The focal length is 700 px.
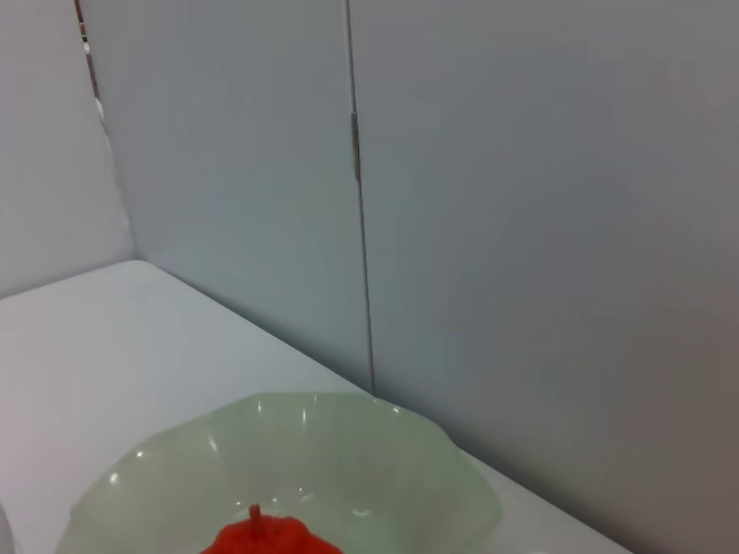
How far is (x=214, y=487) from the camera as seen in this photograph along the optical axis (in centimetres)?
42.2

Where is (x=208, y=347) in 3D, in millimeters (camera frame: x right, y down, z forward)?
(-149, 62, 620)

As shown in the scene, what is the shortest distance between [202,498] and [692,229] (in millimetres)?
305

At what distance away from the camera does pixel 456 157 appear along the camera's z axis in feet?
1.34

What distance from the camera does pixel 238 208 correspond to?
2.026 ft

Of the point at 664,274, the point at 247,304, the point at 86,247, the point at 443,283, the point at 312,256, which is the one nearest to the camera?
the point at 664,274

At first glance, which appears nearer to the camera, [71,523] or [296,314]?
[71,523]

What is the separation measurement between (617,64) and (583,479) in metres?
0.23

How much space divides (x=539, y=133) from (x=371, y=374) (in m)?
0.26

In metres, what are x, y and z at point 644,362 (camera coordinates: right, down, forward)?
(0.135, 0.043, 0.355)

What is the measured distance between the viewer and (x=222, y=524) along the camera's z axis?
41.7 centimetres

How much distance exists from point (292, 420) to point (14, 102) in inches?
18.60

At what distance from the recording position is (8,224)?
28.58 inches

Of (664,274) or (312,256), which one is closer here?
(664,274)

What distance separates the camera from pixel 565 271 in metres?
0.38

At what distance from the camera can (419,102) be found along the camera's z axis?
415mm

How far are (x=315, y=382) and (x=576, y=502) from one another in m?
0.22

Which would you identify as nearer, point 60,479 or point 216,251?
point 60,479

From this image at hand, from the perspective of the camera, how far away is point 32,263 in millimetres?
753

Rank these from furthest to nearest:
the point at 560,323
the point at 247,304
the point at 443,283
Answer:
the point at 247,304 → the point at 443,283 → the point at 560,323

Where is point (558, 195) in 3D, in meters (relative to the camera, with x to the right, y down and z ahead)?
(0.094, -0.043, 0.364)

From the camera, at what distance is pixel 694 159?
30.6 centimetres

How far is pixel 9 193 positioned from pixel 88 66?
152mm
